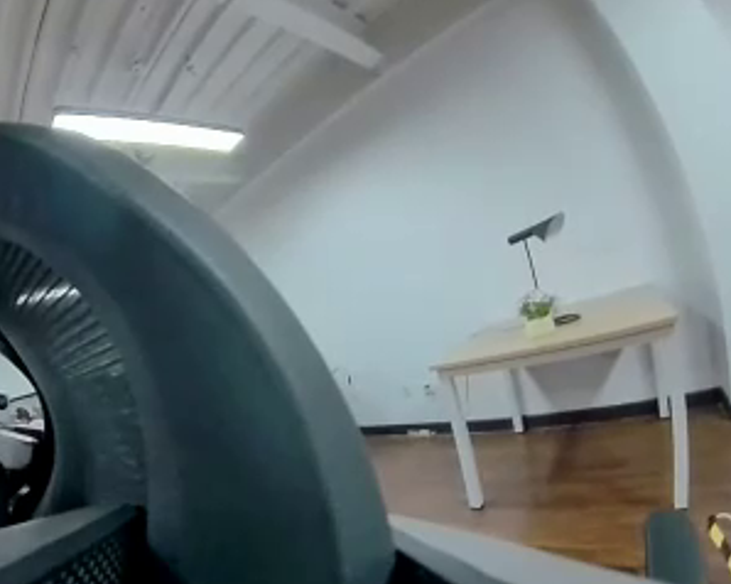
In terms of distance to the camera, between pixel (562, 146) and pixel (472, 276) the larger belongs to pixel (472, 276).
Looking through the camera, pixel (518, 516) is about 1.5 m away.
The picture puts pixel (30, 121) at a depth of 1.7 m.
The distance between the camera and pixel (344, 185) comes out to 2.9 m.
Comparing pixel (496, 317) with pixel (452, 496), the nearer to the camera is pixel (452, 496).
